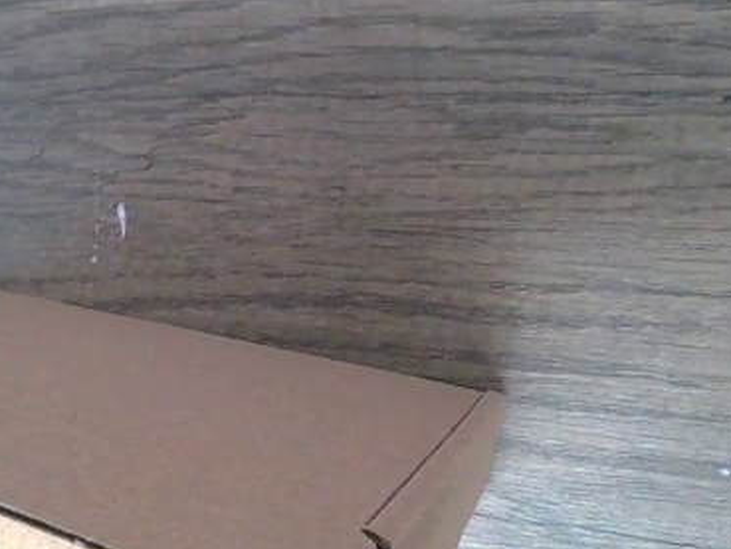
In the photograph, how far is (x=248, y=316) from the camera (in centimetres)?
25.3

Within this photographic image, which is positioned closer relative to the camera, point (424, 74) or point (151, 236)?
point (424, 74)

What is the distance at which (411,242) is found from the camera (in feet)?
0.788

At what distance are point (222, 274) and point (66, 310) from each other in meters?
0.057

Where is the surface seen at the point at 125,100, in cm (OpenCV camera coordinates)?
(-8.4, -6.1, 26.7)

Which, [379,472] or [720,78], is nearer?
[379,472]

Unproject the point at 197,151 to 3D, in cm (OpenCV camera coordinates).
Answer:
(-5.7, -4.1, 25.9)

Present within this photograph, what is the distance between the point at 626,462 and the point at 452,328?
0.204 feet

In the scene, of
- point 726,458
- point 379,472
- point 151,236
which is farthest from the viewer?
point 151,236

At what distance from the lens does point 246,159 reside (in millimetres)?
255

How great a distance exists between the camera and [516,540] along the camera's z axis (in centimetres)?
22.9

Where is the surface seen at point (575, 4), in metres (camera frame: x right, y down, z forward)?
(0.059, -0.076, 0.231)

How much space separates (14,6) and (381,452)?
227mm

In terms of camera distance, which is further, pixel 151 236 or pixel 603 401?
pixel 151 236

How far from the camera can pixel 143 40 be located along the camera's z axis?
26.6cm

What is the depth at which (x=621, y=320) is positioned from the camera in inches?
8.83

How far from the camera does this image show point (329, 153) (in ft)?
0.813

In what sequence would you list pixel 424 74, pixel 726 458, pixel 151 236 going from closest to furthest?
1. pixel 726 458
2. pixel 424 74
3. pixel 151 236

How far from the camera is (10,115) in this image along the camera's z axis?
0.279 meters

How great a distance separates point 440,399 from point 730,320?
0.081 meters

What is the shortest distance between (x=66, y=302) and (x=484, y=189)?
0.152 metres

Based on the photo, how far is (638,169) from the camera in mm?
225

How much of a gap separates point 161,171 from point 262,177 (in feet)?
0.123
